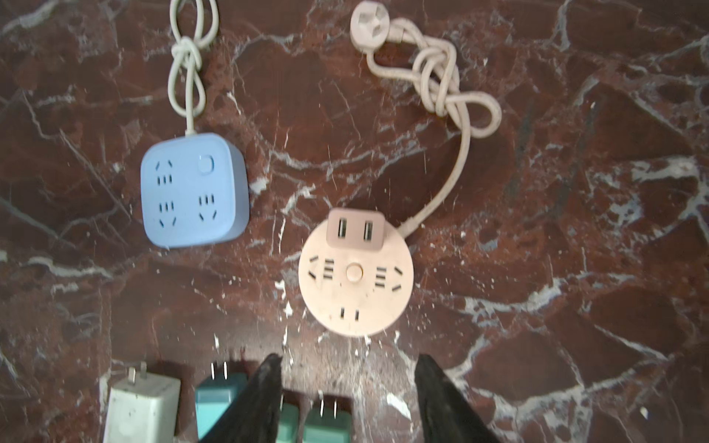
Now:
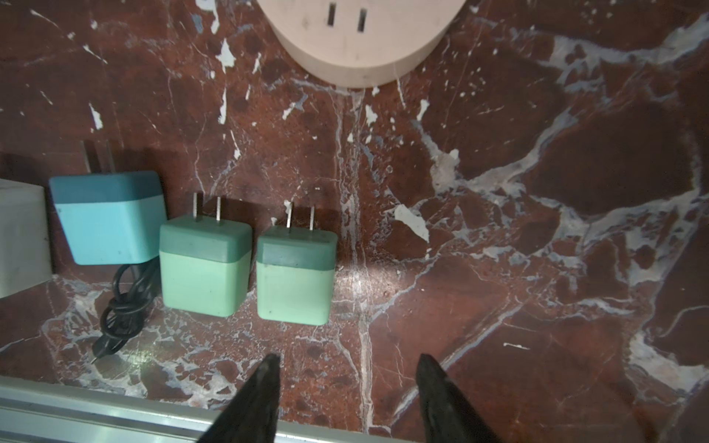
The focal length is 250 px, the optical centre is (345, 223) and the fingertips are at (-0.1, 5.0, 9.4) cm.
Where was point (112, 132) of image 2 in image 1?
[224, 349]
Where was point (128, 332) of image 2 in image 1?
out of view
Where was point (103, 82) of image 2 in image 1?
[223, 323]
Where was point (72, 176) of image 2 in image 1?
[207, 389]
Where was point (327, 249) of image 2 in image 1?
[345, 435]
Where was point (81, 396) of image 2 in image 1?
out of view
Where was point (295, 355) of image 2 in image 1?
out of view
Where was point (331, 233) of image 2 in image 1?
[347, 414]
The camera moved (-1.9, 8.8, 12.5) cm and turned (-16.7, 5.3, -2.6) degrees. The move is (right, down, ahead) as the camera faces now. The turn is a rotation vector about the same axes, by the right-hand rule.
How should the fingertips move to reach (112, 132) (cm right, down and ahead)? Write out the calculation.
Match in image 1: (224, 349)
Lens distortion: small, but non-square pixels can throw off triangulation
Depth by eye ≈ 14.4 cm
Right of the camera ≈ -13.4 cm
Down from the camera ≈ -5.0 cm
From the fingertips = (right, down, depth) − fingertips = (-13.4, -5.0, 14.4) − (-0.1, 5.0, 9.4) = (-13.3, -10.0, 5.0) cm
Between the fingers? no
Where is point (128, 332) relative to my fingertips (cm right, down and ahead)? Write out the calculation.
Match in image 1: out of view, so can't triangulate
Depth by eye ≈ 15.6 cm
Right of the camera ≈ -13.6 cm
Down from the camera ≈ 6.4 cm
From the fingertips = (right, down, depth) − fingertips = (-13.6, 6.4, 15.6) − (-0.1, 5.0, 9.4) = (-13.5, 1.4, 6.2) cm
Between the fingers? no
